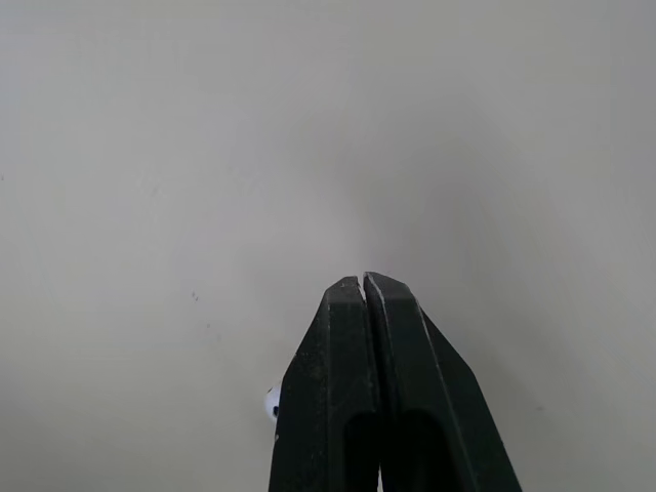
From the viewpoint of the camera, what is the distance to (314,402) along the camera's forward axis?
0.199 ft

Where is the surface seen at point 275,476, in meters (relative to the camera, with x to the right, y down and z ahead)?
(-0.007, 0.030, 0.053)

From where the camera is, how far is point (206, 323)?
0.514 ft

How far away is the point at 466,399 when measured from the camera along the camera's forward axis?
6.1 centimetres

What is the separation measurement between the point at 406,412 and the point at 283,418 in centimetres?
1.8

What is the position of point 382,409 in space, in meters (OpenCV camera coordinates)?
(0.008, 0.025, 0.063)

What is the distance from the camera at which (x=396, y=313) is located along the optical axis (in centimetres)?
7.2

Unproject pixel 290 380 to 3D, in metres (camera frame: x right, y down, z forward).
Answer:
(-0.006, 0.021, 0.062)

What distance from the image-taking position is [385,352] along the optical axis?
2.63 inches

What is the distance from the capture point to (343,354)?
66mm

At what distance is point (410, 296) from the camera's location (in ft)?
0.255

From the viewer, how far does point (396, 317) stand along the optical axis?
0.232 ft

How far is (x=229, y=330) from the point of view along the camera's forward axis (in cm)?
15.5
